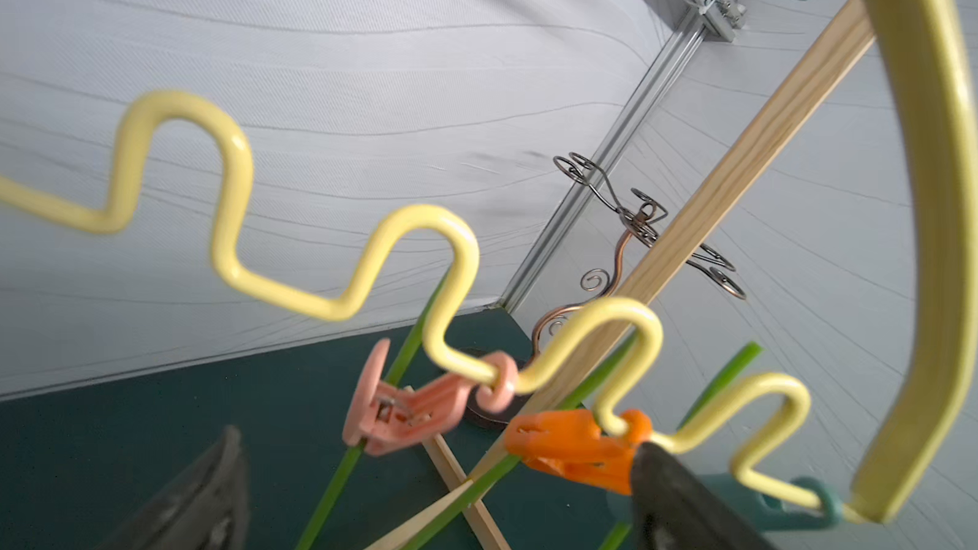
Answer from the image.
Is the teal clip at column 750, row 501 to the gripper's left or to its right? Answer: Right
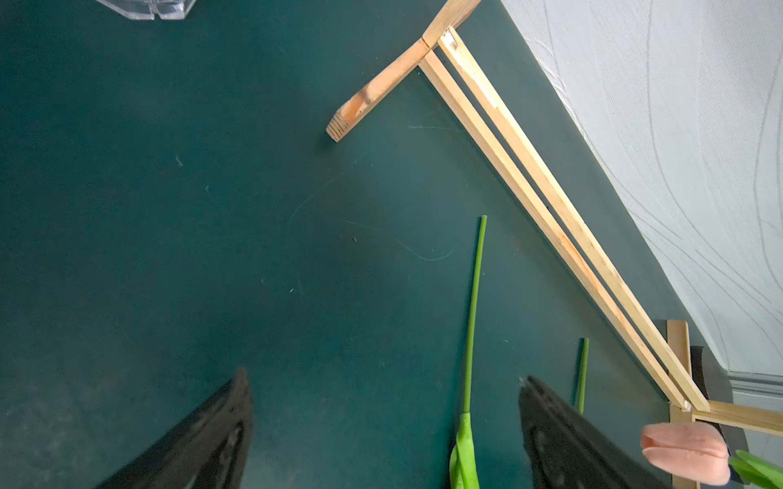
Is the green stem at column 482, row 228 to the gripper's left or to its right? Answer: Right
